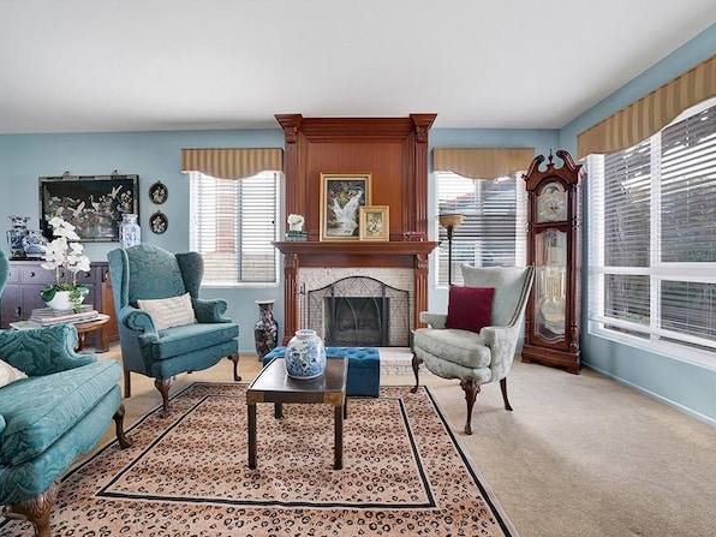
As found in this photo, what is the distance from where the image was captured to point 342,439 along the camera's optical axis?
78.2 inches

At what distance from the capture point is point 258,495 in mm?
1643

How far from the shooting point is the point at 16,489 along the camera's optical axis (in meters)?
1.22

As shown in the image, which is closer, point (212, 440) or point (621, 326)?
point (212, 440)

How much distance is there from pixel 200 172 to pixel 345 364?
10.5 ft

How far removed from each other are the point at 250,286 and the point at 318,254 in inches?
39.5

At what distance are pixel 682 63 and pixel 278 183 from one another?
12.5 feet

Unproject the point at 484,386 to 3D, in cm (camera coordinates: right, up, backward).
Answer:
(113, -105, -313)

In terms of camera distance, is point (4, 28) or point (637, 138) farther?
point (637, 138)

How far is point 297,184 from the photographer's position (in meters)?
4.03

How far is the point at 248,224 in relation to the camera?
4.33 metres

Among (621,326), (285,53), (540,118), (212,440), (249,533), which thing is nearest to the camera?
(249,533)

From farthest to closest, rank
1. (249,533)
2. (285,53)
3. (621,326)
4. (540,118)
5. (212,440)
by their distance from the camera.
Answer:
(540,118) > (621,326) > (285,53) > (212,440) > (249,533)

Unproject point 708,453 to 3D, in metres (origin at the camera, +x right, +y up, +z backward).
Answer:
(2.03, -1.07, -2.02)

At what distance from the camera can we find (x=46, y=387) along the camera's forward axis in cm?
154

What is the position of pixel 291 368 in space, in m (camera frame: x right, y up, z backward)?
(-0.38, -0.57, -2.01)

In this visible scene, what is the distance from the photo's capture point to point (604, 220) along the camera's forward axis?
3.52m

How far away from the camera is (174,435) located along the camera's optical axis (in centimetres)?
221

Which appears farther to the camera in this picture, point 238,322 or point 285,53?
point 238,322

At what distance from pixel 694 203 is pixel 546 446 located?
211 cm

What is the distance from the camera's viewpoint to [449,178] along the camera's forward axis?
4.24 metres

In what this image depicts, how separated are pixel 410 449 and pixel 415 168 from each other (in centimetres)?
296

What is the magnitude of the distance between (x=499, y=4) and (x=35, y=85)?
3875 mm
